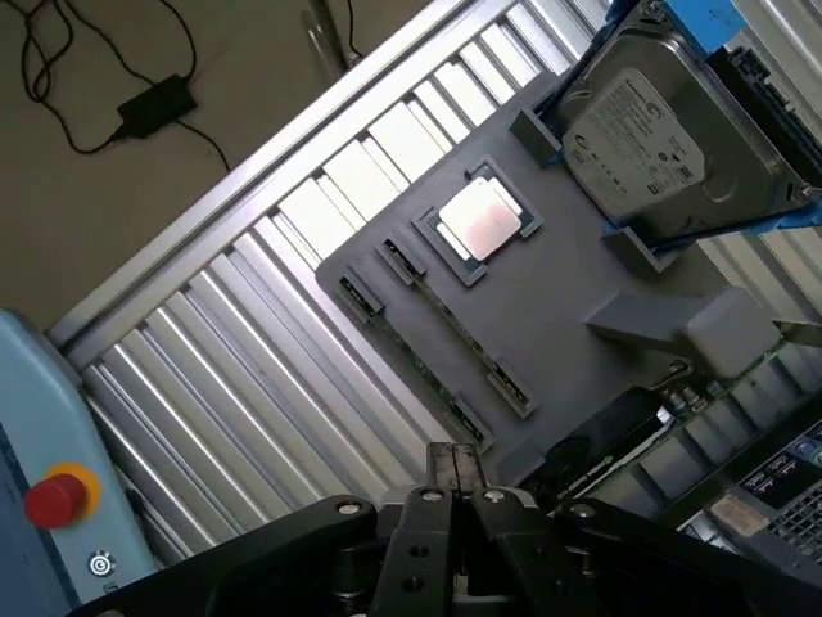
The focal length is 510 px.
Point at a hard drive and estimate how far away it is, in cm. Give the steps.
Pixel: (669, 140)
Edge pixels: (604, 45), (750, 220)
Size in the image = sqrt((750 - 604)**2 + (220 - 45)**2) = 228 px
Real size ~ 9.8 cm
Depth = focal length * real size / size in the image = 510 * 9.8 / 228 = 21.9 cm
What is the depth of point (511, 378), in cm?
31.5
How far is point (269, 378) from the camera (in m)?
0.35
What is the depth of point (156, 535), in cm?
35.1
